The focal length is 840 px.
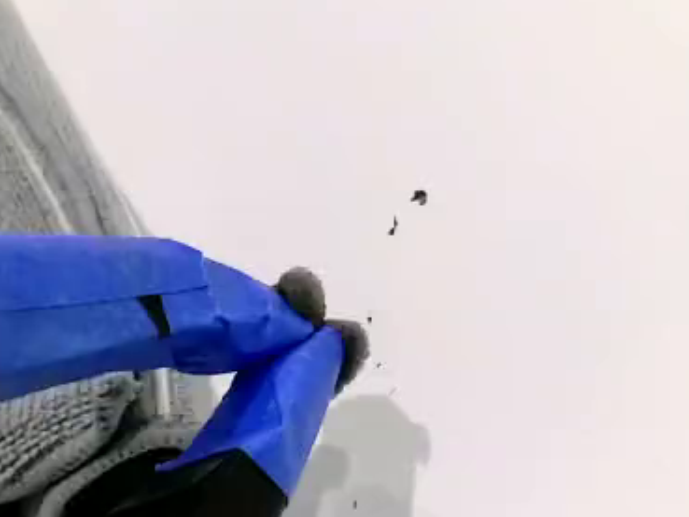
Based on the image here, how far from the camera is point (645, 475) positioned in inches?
5.09

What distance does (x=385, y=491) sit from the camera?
14.8 cm

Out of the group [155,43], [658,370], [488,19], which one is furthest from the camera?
[155,43]

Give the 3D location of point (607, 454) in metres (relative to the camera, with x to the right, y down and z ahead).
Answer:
(0.042, 0.031, 0.133)

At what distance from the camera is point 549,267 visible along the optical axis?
0.491ft

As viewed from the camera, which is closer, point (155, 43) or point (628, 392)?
point (628, 392)

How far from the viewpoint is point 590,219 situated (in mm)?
150

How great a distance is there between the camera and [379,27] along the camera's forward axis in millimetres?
192

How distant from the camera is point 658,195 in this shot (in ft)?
0.48

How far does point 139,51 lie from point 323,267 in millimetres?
93

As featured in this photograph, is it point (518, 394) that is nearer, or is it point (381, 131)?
point (518, 394)

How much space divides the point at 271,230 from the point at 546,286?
0.06m

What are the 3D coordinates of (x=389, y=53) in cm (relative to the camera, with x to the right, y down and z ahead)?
(1.0, -4.6, 18.7)

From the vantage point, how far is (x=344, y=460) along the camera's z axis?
154 millimetres

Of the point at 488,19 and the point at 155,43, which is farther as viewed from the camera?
the point at 155,43

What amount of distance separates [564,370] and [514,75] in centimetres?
6.3

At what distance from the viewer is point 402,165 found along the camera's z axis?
174 millimetres

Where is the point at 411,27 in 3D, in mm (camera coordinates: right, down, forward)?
(15, -52, 187)

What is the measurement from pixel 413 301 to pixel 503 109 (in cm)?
4.3

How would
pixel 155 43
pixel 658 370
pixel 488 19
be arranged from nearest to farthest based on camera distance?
pixel 658 370, pixel 488 19, pixel 155 43

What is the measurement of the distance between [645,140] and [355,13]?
0.256 ft

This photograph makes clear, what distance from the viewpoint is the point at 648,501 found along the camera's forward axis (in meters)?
0.13

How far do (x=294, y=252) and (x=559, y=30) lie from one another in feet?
0.23
